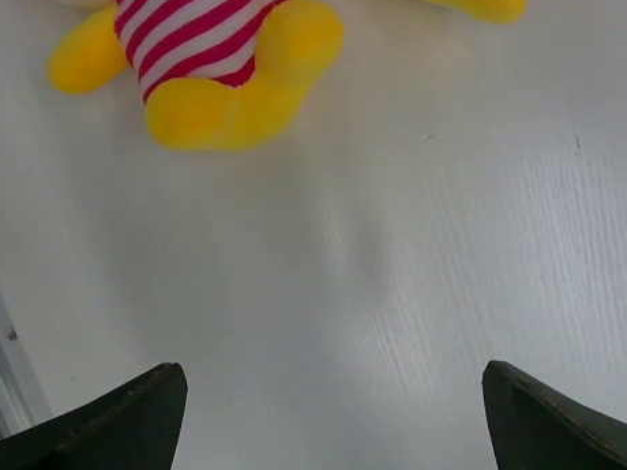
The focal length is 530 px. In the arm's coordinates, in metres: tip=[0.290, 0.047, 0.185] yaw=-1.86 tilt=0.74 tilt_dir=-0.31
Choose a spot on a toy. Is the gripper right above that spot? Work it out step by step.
Toy: pixel (226, 56)
Where the gripper would land: (332, 304)
Error right in the picture ≈ -0.044 m
Error up in the picture ≈ 0.117 m
Picture right, in the arm's axes = (cos(yaw), sin(yaw)) = (cos(-1.86), sin(-1.86)) = (-0.285, -0.958)
Picture up, in the arm's axes = (-sin(yaw), cos(yaw)) = (0.958, -0.285)
Move = error right × picture right + error up × picture up = -0.044 × (-0.285, -0.958) + 0.117 × (0.958, -0.285) = (0.125, 0.009) m
New position = tip + move = (0.290, 0.047) + (0.125, 0.009) = (0.415, 0.056) m
Length of the move = √(0.125² + 0.009²) = 0.125 m
Lined up (within 0.02 m)? 0.125 ≥ 0.02, so no
